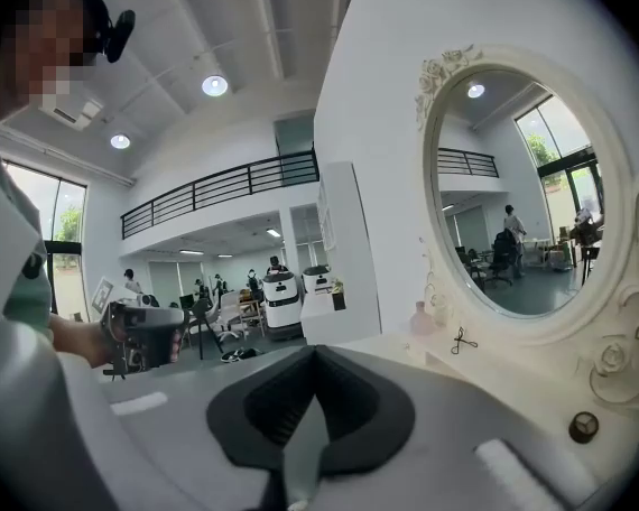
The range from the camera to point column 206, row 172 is 350.4 centimeters.
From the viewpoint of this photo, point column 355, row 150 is 108.4 centimeters away.
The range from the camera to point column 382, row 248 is 98.0 centimeters.
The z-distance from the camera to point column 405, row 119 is 47.3 centimeters.
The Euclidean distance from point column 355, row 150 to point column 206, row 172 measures 409.2 centimeters.
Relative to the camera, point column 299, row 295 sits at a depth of 271.6 centimeters.
